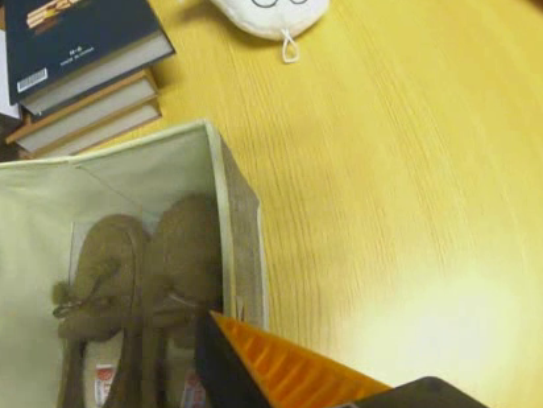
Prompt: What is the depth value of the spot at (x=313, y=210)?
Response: Depth: 40.0 cm.

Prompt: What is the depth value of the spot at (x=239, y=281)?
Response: Depth: 22.4 cm.

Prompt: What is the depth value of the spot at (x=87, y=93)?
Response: Depth: 37.0 cm.

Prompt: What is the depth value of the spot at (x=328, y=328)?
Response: Depth: 35.9 cm.

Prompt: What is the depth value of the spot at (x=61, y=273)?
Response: Depth: 35.9 cm.

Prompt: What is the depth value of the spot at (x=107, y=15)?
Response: Depth: 36.0 cm.

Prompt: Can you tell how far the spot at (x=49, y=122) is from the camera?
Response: Around 37.9 cm.

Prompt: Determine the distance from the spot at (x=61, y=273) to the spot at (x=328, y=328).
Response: About 24.6 cm, straight-line.

